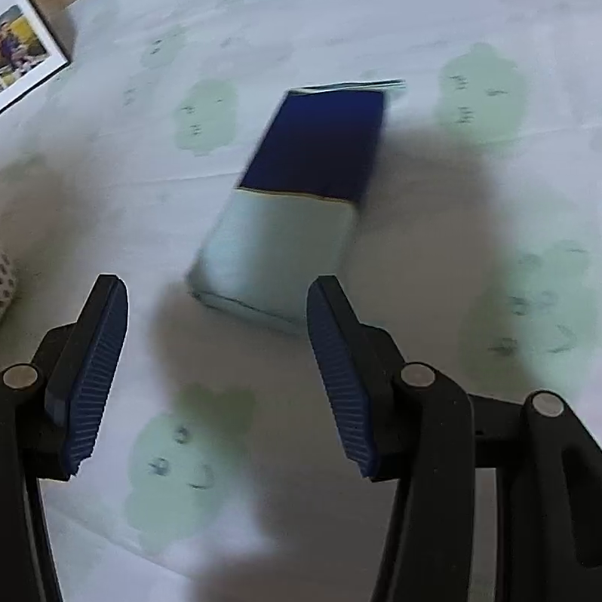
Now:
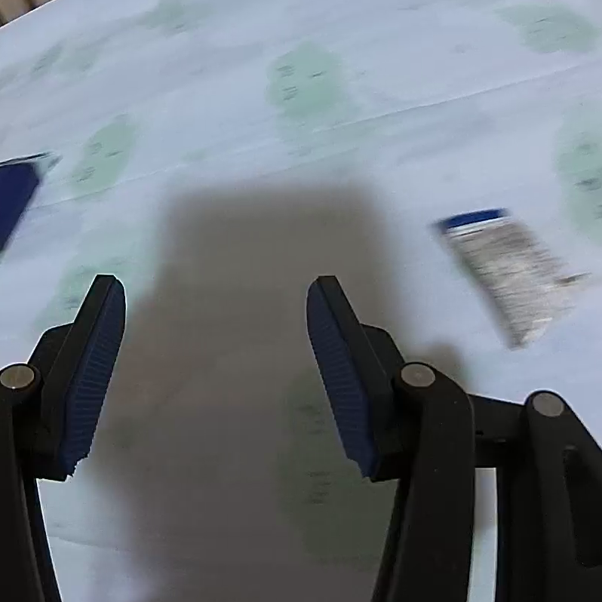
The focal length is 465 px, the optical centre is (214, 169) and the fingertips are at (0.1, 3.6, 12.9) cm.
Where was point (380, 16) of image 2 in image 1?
out of view
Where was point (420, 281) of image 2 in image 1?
out of view
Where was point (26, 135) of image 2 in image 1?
[326, 54]
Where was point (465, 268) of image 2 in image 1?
out of view
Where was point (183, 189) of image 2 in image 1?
out of view
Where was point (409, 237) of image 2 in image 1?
out of view
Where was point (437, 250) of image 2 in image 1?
out of view
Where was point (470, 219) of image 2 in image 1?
out of view
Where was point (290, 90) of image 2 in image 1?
out of view
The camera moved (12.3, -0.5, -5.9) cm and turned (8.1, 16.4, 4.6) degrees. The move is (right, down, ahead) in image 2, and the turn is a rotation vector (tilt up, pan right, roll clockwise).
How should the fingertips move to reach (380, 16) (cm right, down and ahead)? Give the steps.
Same point in image 1: out of view, so can't triangulate
Depth by eye ~ 26.5 cm
Right of the camera ~ 10.4 cm
Down from the camera ~ -9.5 cm
From the fingertips = (right, down, depth) - fingertips = (10.4, -9.5, 26.5) - (0.1, 3.6, 12.9) = (10.3, -13.1, 13.6) cm
Between the fingers? no
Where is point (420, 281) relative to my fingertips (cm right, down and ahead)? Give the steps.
Same point in image 1: out of view, so can't triangulate
Depth by eye ~ 14.0 cm
Right of the camera ~ 6.8 cm
Down from the camera ~ 3.7 cm
From the fingertips = (right, down, depth) - fingertips = (6.8, 3.7, 14.0) - (0.1, 3.6, 12.9) = (6.7, 0.1, 1.1) cm
Between the fingers? no
